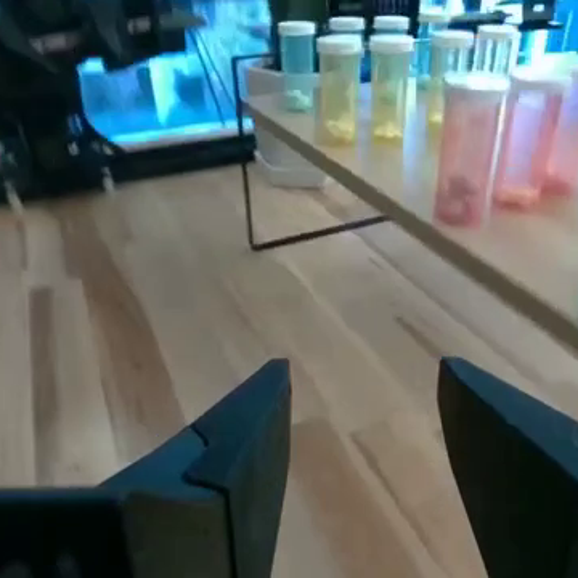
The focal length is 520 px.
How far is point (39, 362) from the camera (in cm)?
37.6
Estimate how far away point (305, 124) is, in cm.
37.4
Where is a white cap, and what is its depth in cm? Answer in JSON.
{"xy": [293, 26], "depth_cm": 37.1}
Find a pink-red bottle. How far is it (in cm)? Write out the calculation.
Pixel: (476, 90)
Edge pixels: (464, 224), (477, 74)
Apparent size = sqrt((477 - 464)^2 + (224 - 74)^2) = 151 px
Actual size ≈ 6.3 cm
Distance from the camera = focal length * actual size / apparent size = 520 * 6.3 / 151 = 21.7 cm
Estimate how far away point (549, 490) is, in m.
0.065
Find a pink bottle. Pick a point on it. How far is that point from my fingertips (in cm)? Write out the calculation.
Where the fingertips would meet: pixel (374, 377), depth ≈ 10.9 cm
Pink bottle: pixel (532, 103), depth ≈ 22.3 cm
Ahead = object depth - fingertip depth = 22.3 - 10.9 = 11.4 cm
Right of the fingertips ≈ 7.9 cm
Down from the fingertips ≈ -9.8 cm
Total distance = sqrt(ahead^2 + right^2 + down^2) = sqrt(11.4^2 + 7.9^2 + (-9.8)^2) = 17.0 cm
